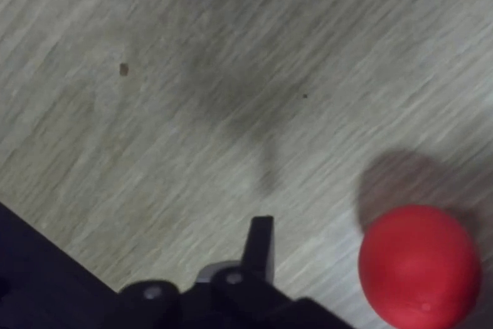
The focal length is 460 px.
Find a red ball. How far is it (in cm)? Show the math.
Position in the image: (421, 270)
Endpoints: (358, 269), (481, 269)
Size in pixels = 481 - 358 = 123 px
True size ≈ 3.8 cm
Depth = focal length * true size / size in pixels = 460 * 3.8 / 123 = 14.2 cm
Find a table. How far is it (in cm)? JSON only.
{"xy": [183, 126], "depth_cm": 16.7}
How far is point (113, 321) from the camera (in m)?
0.097
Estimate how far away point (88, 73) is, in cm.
16.4
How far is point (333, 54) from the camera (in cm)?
15.2
